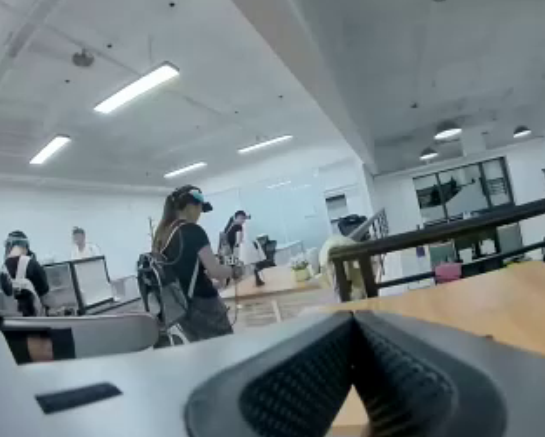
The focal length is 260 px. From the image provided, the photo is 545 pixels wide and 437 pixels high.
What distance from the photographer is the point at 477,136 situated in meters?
5.045

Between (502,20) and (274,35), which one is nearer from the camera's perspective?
(274,35)

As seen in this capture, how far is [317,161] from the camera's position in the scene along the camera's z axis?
6.175m

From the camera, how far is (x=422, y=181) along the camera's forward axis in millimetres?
5995

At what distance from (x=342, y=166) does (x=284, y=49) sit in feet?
16.033

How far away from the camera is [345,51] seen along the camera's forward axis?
323.3 centimetres

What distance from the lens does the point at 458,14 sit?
2.215 m

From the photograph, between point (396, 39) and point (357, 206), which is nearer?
point (396, 39)

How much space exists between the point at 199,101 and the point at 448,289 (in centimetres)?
490.3

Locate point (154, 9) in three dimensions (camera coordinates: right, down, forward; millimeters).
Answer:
(-1485, -2226, 2436)

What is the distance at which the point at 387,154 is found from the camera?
6.205 m

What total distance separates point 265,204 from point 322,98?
448.7 centimetres

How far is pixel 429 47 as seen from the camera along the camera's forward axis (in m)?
2.973

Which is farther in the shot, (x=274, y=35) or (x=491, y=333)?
(x=274, y=35)

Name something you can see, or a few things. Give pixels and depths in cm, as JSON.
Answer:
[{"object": "desk", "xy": [537, 309], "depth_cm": 51.8}]

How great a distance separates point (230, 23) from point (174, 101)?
2.048 metres

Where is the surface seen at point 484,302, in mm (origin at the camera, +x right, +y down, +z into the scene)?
(725, 330, 716)

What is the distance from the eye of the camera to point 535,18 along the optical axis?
72.31 inches
